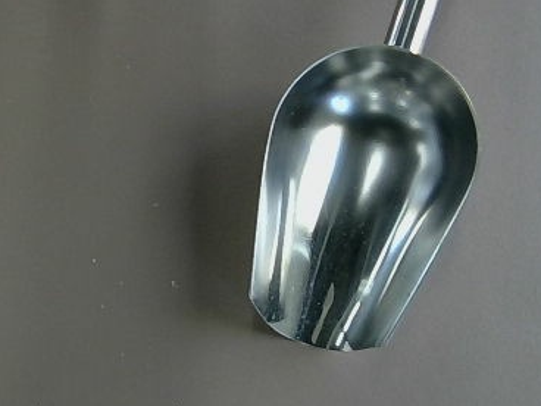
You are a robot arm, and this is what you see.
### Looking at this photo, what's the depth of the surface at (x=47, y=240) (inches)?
Around 13.9in.

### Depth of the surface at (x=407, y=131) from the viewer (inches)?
Around 13.2in.

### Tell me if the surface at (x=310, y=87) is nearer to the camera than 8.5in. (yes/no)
No.

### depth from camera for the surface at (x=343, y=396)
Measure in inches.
Around 13.4in.

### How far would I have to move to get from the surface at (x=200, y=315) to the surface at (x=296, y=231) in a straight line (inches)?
Around 2.6in.

